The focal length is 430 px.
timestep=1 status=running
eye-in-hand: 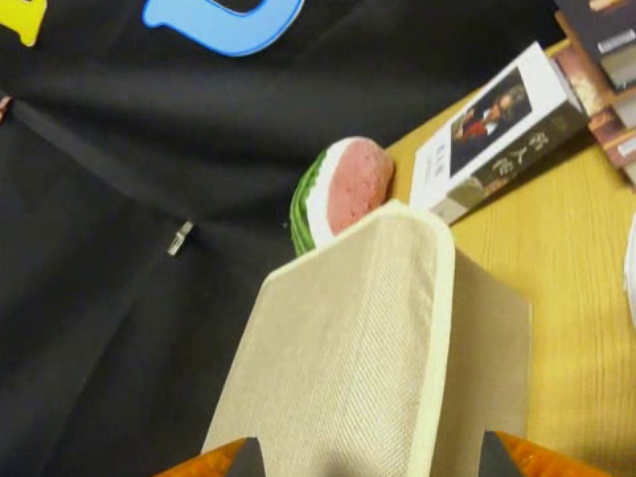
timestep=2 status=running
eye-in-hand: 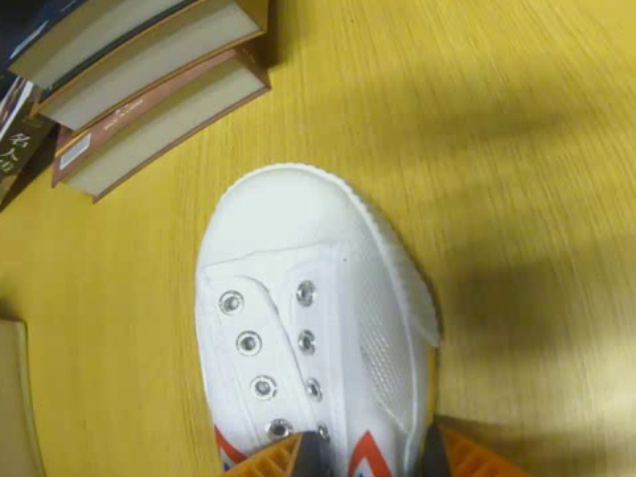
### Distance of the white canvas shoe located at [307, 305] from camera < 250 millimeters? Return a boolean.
True

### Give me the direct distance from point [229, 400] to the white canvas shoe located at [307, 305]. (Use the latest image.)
They're about 52 millimeters apart.

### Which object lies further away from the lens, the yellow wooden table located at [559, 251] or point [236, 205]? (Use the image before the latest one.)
Point [236, 205], it's more distant.

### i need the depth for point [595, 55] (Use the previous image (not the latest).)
Roughly 267 millimeters.

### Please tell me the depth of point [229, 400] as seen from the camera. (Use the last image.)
I'd say 148 millimeters.

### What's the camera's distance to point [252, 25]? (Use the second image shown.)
About 210 millimeters.

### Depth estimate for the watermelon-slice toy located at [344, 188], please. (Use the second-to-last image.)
Close to 646 millimeters.

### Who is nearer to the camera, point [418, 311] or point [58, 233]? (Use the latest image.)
Point [418, 311] is nearer.

